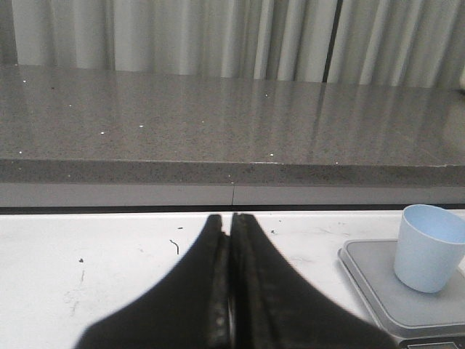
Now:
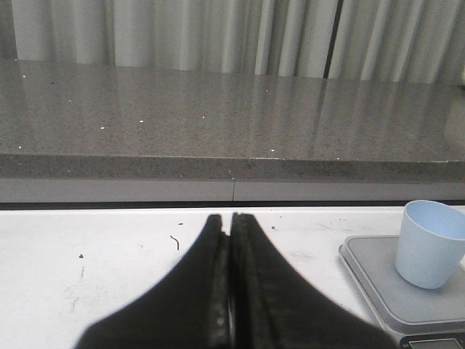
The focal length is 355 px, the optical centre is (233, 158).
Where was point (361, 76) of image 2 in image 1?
[360, 80]
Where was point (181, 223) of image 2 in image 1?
[180, 227]
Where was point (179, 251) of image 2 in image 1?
[178, 255]
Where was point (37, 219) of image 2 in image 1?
[37, 223]
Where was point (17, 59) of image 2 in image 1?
[17, 64]
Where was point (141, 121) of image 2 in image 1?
[141, 126]
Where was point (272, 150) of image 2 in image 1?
[272, 155]
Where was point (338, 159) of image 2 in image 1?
[336, 163]
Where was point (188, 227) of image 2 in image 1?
[188, 231]
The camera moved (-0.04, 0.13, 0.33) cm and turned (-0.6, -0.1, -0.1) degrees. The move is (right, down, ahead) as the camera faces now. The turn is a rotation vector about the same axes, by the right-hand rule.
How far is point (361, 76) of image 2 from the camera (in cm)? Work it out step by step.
Same point in image 1: (360, 80)
Lens distortion: small
Corrected for the turn = (360, 80) rotated by (0.6, 0.1, 0.1) degrees = (361, 76)
Parallax in x = 361 - 361 = 0 px, too small to triangulate
Depth ≈ 124.0 cm
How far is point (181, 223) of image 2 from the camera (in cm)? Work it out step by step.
Same point in image 1: (180, 227)
Lens distortion: small
Corrected for the turn = (180, 227) rotated by (0.6, 0.1, 0.1) degrees = (181, 223)
Parallax in x = 181 - 181 = 0 px, too small to triangulate
Depth ≈ 56.4 cm
